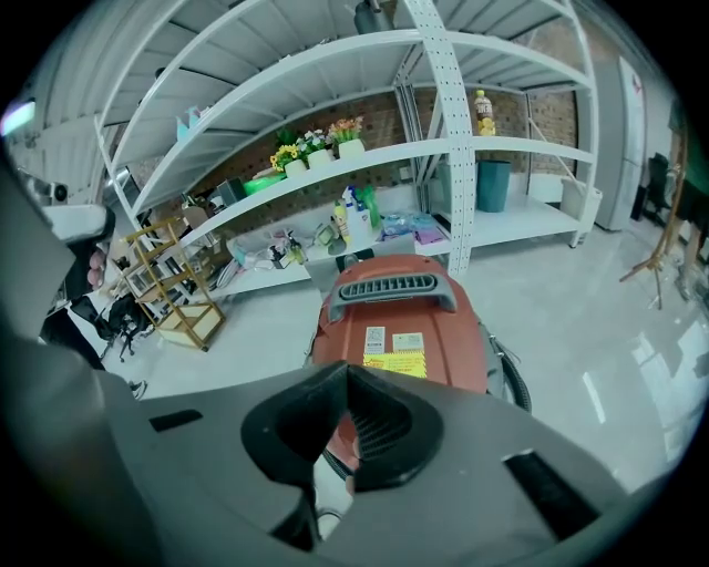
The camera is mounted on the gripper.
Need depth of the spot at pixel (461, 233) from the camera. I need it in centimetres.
Looks like 65.1 centimetres.
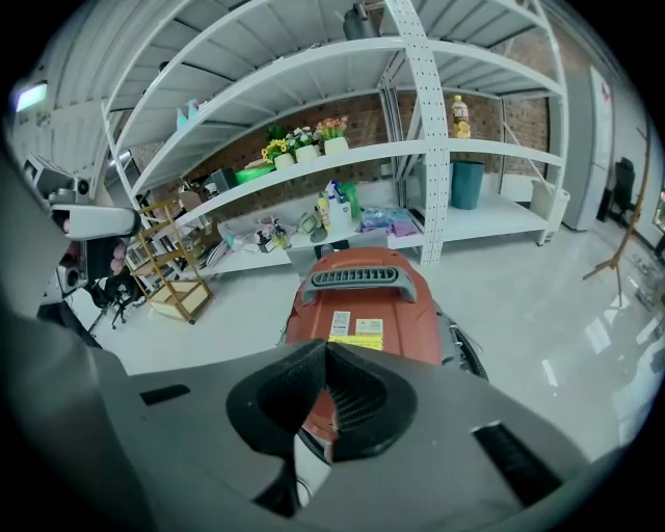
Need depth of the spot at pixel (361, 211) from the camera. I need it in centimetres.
Looks like 108.8 centimetres.
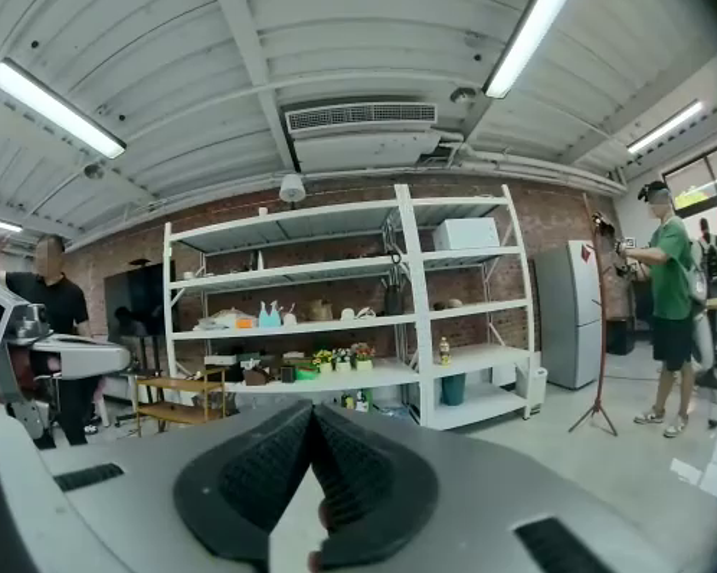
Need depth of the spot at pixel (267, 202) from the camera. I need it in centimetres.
Looks like 218.3 centimetres.
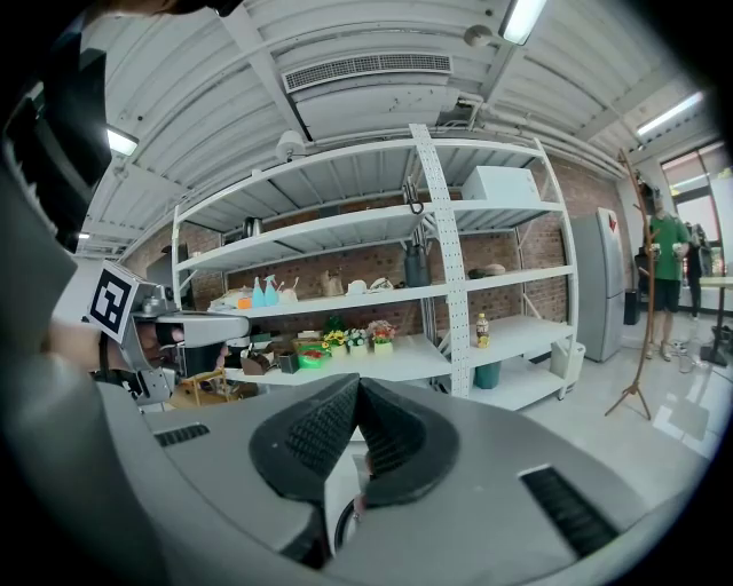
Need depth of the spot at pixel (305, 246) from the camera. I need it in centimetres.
Looks like 128.5 centimetres.
